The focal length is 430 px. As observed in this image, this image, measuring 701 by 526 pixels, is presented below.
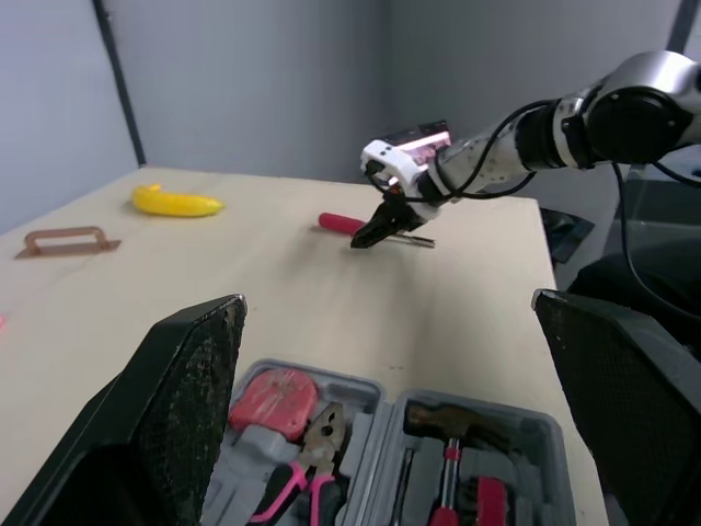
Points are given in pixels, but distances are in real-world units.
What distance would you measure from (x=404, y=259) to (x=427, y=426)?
0.851ft

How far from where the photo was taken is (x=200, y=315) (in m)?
0.08

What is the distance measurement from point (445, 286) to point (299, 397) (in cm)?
22.7

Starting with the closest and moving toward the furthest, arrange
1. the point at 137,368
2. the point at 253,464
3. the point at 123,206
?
the point at 137,368, the point at 253,464, the point at 123,206

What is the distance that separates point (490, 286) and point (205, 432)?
1.465 ft

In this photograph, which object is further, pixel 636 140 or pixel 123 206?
pixel 123 206

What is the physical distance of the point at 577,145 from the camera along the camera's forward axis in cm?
34.4

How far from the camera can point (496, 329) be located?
1.381 ft

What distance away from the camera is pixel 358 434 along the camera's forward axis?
0.30 m

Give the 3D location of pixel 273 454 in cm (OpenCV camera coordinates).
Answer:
(-5.4, 12.8, 29.2)

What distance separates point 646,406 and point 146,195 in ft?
2.31

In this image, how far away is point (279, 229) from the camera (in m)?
0.62

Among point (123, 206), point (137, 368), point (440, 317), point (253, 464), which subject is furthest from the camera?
point (123, 206)

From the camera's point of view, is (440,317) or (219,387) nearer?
(219,387)

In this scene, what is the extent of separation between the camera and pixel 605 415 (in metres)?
0.08

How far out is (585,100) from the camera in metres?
0.34

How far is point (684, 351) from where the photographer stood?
0.217ft

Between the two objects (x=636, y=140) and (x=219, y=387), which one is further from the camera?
(x=636, y=140)

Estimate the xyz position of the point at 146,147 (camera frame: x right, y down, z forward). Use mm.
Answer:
(-470, -270, 976)

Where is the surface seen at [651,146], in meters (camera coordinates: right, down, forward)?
(0.213, -0.085, 0.303)

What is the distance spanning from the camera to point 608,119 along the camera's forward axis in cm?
31.3

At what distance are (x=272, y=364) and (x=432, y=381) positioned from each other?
0.445 ft

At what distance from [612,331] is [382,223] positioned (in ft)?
1.49
